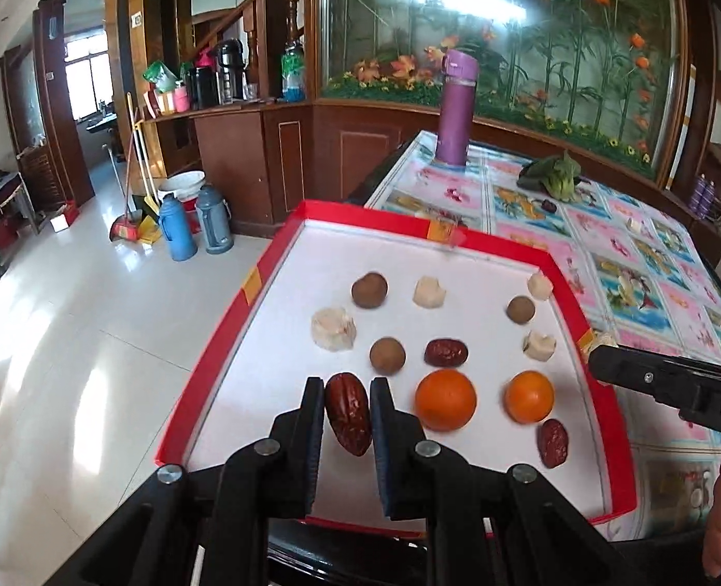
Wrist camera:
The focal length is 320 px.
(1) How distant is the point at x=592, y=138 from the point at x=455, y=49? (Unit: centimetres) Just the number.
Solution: 75.1
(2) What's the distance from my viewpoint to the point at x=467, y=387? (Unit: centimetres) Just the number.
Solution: 15.5
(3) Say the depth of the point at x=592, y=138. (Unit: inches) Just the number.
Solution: 42.5
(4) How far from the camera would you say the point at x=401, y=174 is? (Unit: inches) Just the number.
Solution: 18.2
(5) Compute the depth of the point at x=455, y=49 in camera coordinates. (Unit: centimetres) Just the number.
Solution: 103.4
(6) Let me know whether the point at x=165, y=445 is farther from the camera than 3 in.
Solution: yes
